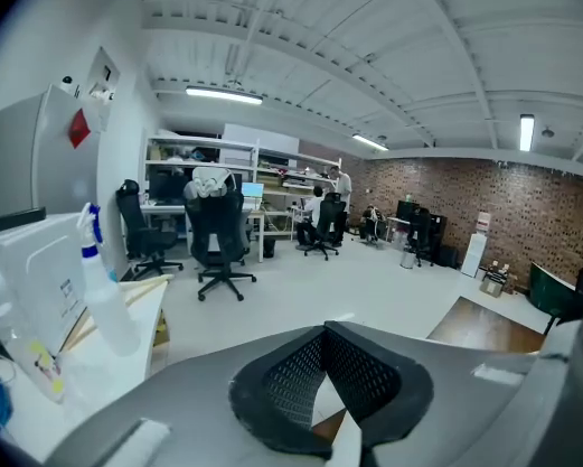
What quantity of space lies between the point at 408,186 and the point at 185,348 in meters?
4.981

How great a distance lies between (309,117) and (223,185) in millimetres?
3008

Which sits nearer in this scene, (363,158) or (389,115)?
(389,115)

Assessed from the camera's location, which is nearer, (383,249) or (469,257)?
(469,257)

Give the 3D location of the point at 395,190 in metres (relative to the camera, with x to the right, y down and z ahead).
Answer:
(2.783, -1.180, 3.958)

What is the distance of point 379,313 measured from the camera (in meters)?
1.450

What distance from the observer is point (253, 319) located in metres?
1.351

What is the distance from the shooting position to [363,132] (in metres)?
3.652

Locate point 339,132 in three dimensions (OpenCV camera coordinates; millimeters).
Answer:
(1072, -2397, 3529)

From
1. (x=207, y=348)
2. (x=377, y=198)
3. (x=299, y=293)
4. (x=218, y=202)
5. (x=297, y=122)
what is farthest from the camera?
(x=377, y=198)

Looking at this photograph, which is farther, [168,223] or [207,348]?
[168,223]

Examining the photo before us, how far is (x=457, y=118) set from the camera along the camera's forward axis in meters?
1.697

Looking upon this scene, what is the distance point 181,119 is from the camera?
9.514 feet

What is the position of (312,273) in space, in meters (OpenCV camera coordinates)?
(0.281, 0.549, 2.233)

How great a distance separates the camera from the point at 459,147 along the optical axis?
2369 millimetres

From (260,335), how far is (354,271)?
1.658 meters

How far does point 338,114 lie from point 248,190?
98.06 inches

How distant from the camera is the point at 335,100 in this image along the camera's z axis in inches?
99.05

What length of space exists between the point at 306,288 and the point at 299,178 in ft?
8.610

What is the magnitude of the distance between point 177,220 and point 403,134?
502.9 cm

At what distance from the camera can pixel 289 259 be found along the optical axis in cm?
263.2

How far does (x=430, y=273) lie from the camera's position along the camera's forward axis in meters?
2.299

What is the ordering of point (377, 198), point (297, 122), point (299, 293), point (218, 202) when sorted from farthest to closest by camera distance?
point (377, 198), point (297, 122), point (299, 293), point (218, 202)
